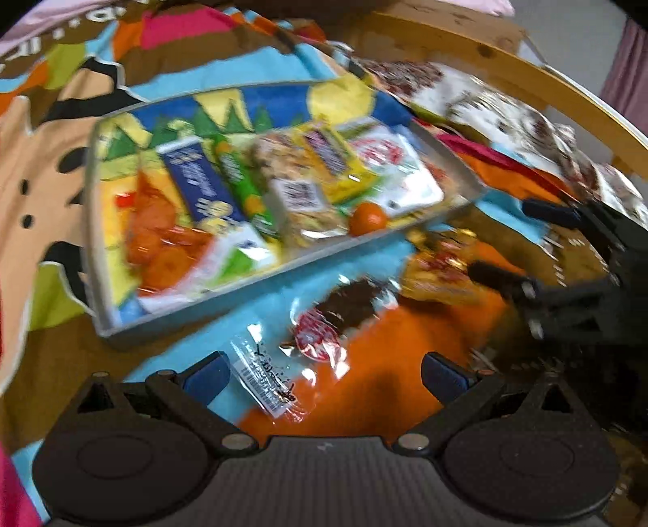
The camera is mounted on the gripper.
1. Which of these two is further from the camera: the grey-rimmed tray near (242, 283), the gold-wrapped snack near (438, 264)? Return JSON.
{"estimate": "gold-wrapped snack"}
2. need distance the surface at (506, 352) to the gold-wrapped snack near (438, 264)
I need it in inches. Return JSON.
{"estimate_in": 3}
3. Is the camera closer to the small orange ball near (366, 219) than to the red logo near (319, 336)? Return JSON.
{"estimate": false}
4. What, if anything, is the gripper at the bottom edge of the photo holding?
The gripper is open and does not appear to be holding anything.
5. Estimate the true distance between the grey-rimmed tray near (242, 283) and the red logo near (319, 336). I need it in inches. Return JSON.
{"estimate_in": 2}
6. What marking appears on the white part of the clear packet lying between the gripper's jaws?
A barcode
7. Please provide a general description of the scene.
A shallow tray containing assorted packaged snacks and a small round orange item rests on a brightly coloured blanket, with further packets lying beside it. A black gripper with two open jaws occupies the bottom of the view, and other black mechanical parts are visible at the right. A curved wooden frame and patterned fabric can be seen in the background.
